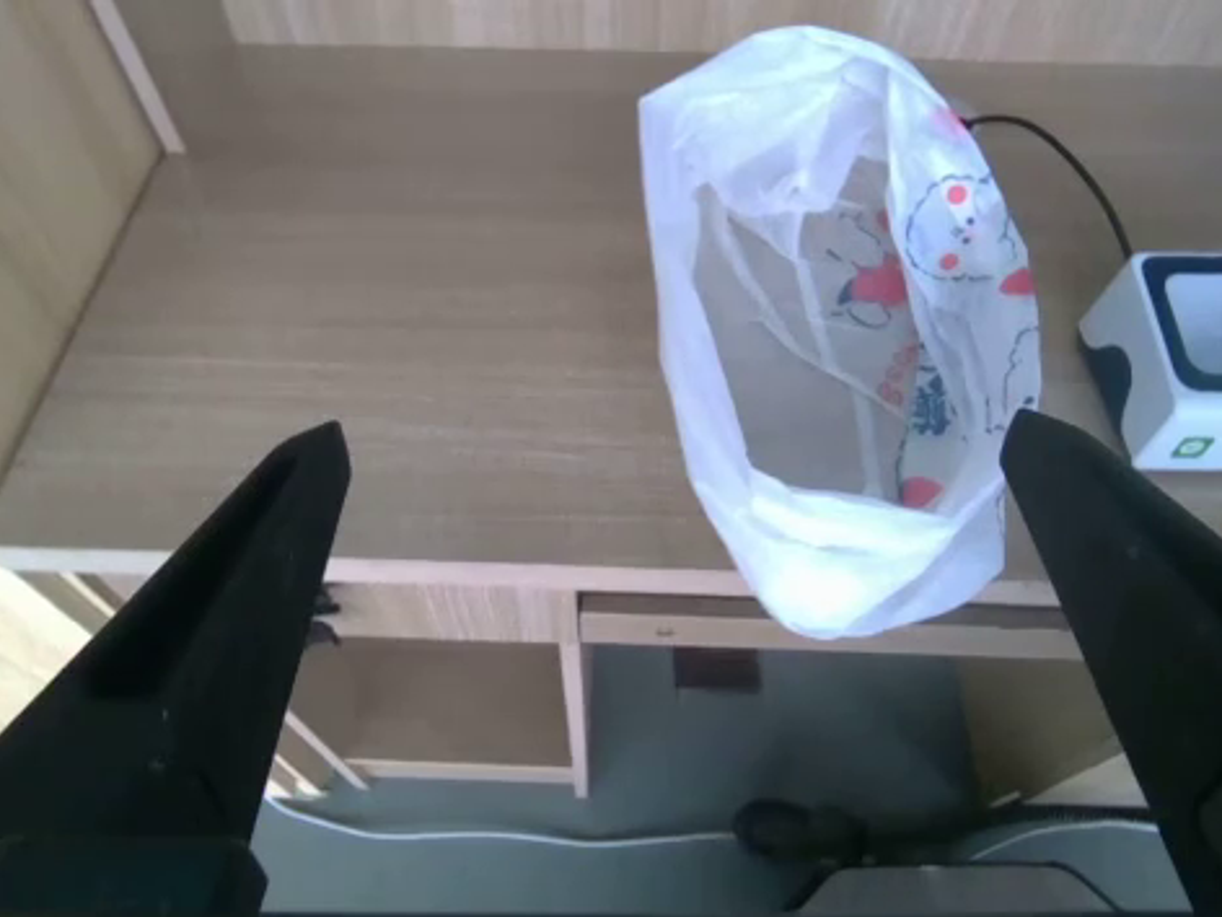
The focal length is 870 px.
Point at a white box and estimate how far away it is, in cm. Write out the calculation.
Pixel: (1205, 353)
Endpoints: (1214, 255), (1214, 470)
Size in pixels = 470 - 255 = 215 px
Real size: about 12.0 cm
Distance = focal length * real size / size in pixels = 870 * 12.0 / 215 = 48.6 cm
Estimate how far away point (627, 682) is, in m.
1.14
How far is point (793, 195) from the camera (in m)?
0.57
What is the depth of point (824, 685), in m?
1.14
